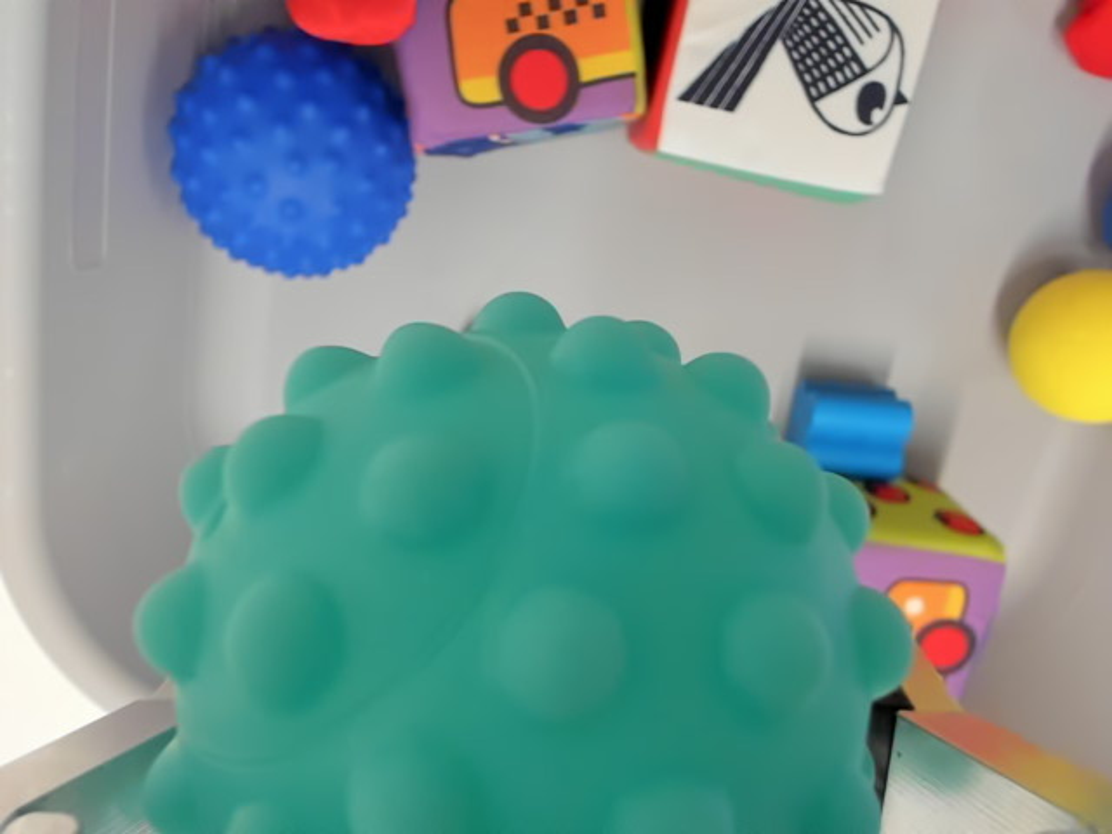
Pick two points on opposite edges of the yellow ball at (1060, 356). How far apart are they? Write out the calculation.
True size ≈ 5.4 cm
Endpoints: (1060, 278), (1060, 416)
Size in pixels = 416 - 278 = 138 px
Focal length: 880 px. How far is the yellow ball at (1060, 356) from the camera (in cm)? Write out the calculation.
Depth = focal length · true size / size in pixels = 880 · 5.4 / 138 = 34.4 cm
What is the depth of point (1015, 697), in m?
0.401
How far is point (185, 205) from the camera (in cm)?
31.2
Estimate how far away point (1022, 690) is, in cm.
40.0
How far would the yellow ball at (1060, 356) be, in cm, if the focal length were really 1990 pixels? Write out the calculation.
Depth = focal length · true size / size in pixels = 1990 · 5.4 / 138 = 77.9 cm
